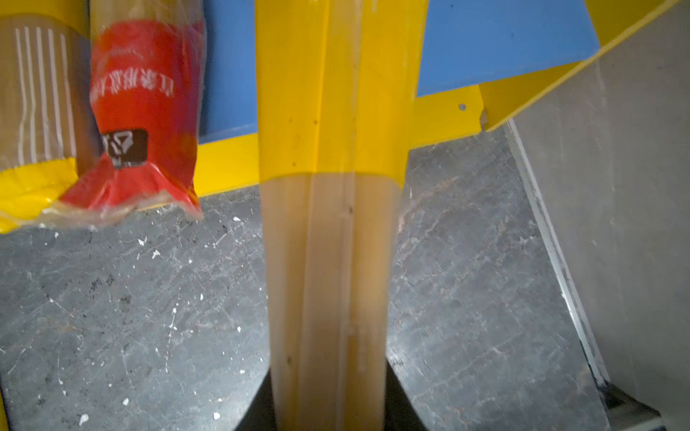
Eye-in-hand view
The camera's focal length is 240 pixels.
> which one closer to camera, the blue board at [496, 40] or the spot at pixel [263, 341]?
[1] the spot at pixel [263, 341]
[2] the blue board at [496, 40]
2
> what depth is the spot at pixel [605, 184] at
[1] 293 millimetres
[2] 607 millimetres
1
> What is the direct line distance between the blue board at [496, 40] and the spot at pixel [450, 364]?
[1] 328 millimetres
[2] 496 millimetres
1
